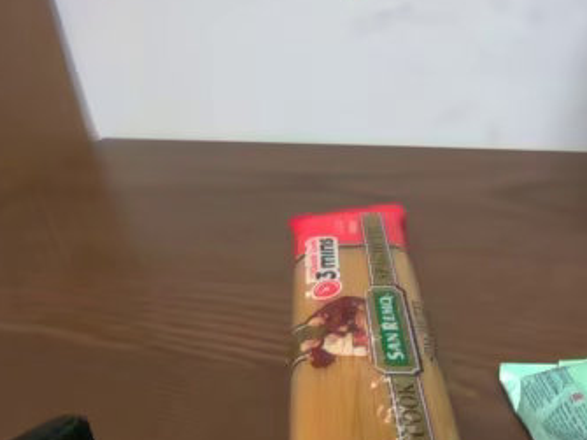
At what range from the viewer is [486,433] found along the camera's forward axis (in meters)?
0.285

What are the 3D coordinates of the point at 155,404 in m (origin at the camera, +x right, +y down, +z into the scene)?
(-0.081, 0.110, 0.347)

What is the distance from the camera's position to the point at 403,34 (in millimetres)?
575

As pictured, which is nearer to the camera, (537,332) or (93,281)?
(537,332)

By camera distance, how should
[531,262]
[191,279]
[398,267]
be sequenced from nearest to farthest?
[398,267], [531,262], [191,279]

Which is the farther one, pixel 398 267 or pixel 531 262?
pixel 531 262

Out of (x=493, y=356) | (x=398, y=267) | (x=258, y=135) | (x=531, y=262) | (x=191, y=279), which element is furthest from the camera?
(x=258, y=135)

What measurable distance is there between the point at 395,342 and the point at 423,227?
187 mm

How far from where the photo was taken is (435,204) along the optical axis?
0.508m

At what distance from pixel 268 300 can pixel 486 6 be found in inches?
13.80

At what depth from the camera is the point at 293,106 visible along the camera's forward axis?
2.166 feet

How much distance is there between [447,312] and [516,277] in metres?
0.064

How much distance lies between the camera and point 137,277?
18.73 inches

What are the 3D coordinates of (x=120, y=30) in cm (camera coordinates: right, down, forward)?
(-19.5, -21.6, 69.3)

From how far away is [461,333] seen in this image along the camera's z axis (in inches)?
13.94

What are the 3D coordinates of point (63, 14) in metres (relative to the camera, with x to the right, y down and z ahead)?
(-0.262, -0.236, 0.709)

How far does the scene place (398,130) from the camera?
62.7 centimetres

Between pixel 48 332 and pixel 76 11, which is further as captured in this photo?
pixel 76 11

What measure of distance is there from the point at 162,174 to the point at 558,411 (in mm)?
505

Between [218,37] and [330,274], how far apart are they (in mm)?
377

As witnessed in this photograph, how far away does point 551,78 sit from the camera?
541mm

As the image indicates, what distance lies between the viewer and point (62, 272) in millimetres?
499

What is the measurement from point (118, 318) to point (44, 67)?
0.391 meters
